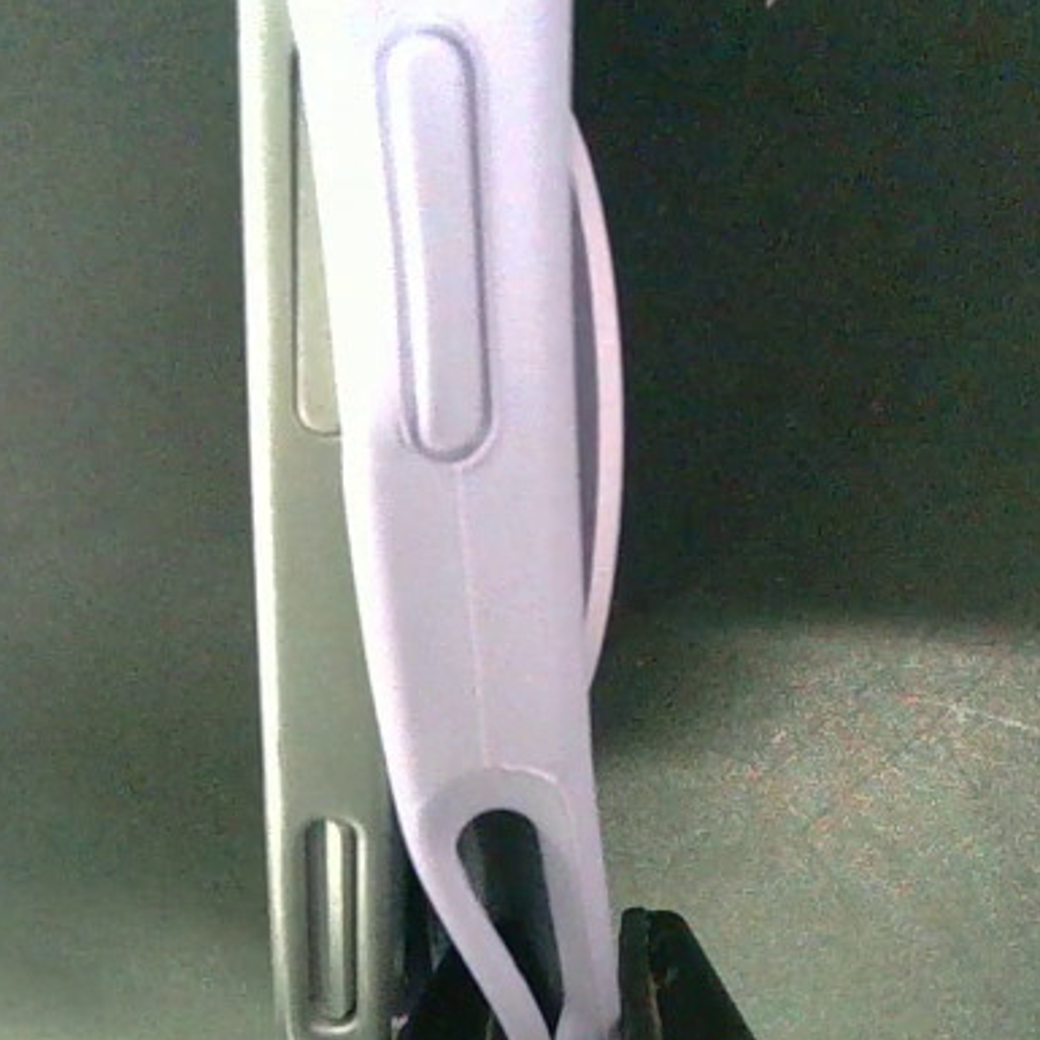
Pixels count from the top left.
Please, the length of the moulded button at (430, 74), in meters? The object referred to as the moulded button at (430, 74) is roughly 0.022 m long.
